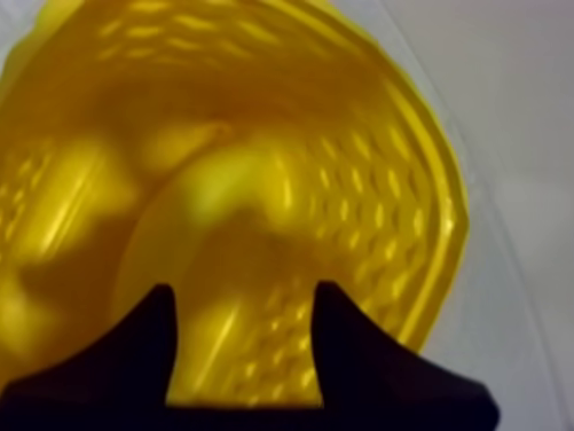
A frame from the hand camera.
Give me the range from the camera to the banana at pixel (213, 195). Give it in millimetres.
Answer: Depth: 226 millimetres.
Of the point at (440, 216) and the point at (285, 205), which has the smaller depth?
Answer: The point at (440, 216) is closer to the camera.
Can you estimate how far the point at (556, 188) is from the point at (272, 249), in millimetres?
Answer: roughly 212 millimetres
In this picture, how far from the camera is the point at (556, 188), in millimetres?
Answer: I'd estimate 281 millimetres.
Tell me how far into the scene the point at (473, 206) sits, measured from the camera. Give it in millimetres.
Answer: It's about 320 millimetres away.
what is distance of the point at (272, 249) to the camera
Give it in millimetres.
Answer: The point at (272, 249) sits about 236 millimetres away.
checking depth order, the point at (489, 193) or the point at (525, 23) nearer the camera?
Answer: The closer one is the point at (525, 23).
Roughly how far is the banana at pixel (213, 195) from the point at (489, 193) in the actual scene, in millimetres?
Answer: Straight line: 224 millimetres.
